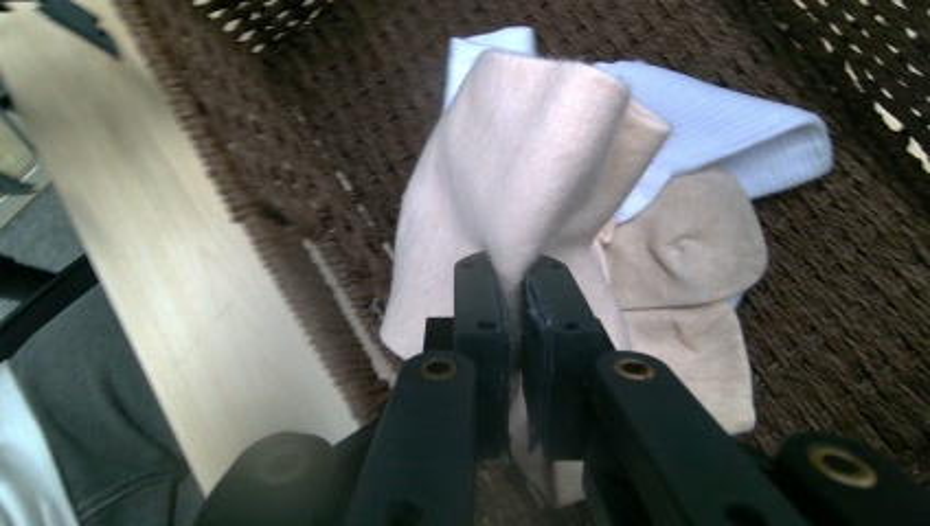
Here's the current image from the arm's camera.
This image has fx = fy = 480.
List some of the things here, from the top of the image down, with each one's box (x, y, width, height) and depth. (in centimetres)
- brown woven basket: [121, 0, 809, 484]; 28.8 cm
- beige sock: [601, 169, 167, 142]; 21.0 cm
- beige sock: [625, 300, 130, 134]; 21.4 cm

